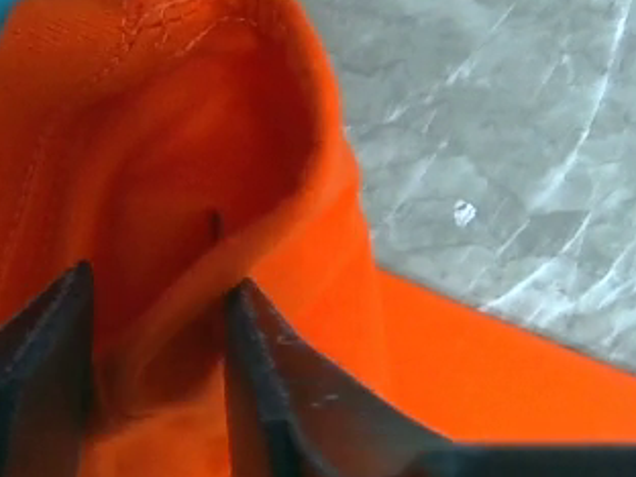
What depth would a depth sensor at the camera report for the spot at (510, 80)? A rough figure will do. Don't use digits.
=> Twenty centimetres.
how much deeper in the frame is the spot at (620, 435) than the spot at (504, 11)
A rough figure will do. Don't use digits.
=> Seven centimetres.
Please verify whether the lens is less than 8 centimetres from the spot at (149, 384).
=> No.
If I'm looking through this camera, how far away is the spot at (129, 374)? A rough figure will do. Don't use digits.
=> Fourteen centimetres.
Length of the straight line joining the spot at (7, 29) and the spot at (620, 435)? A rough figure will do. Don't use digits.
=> Twenty-two centimetres.
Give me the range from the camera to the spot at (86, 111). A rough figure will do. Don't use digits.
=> Fourteen centimetres.
